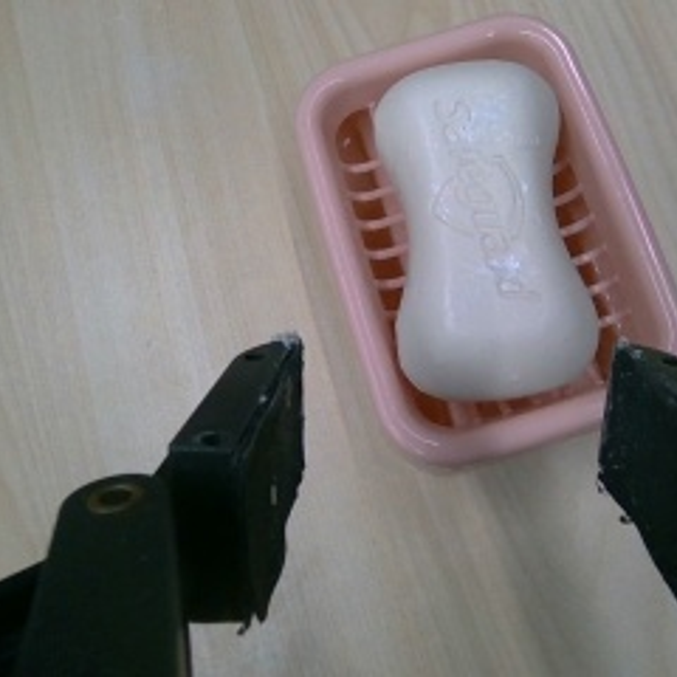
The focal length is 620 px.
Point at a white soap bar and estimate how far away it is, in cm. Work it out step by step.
Location: (480, 238)
Edge pixels: (464, 64), (506, 397)
Size in the image = √((506 − 464)² + (397 − 64)²) = 336 px
True size ≈ 8.8 cm
Distance = focal length × true size ÷ size in the image = 620 × 8.8 ÷ 336 = 16.2 cm
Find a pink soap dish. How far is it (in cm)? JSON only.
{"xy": [647, 300], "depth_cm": 16.2}
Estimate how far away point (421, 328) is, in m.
0.15
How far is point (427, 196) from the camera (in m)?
0.16
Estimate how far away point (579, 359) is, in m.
0.15
